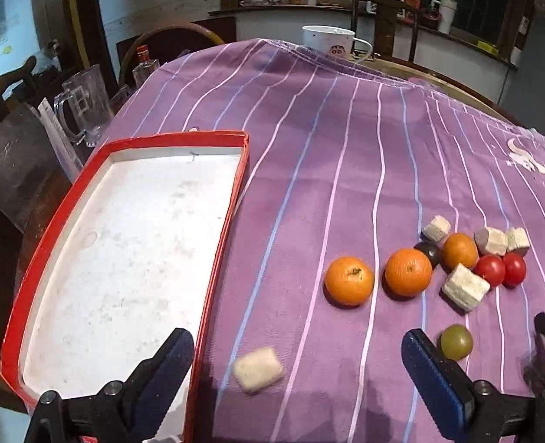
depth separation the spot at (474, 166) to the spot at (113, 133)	59 mm.
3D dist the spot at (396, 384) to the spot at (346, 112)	351 mm.
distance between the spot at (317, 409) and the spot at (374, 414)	38 mm.
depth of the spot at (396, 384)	138 mm.
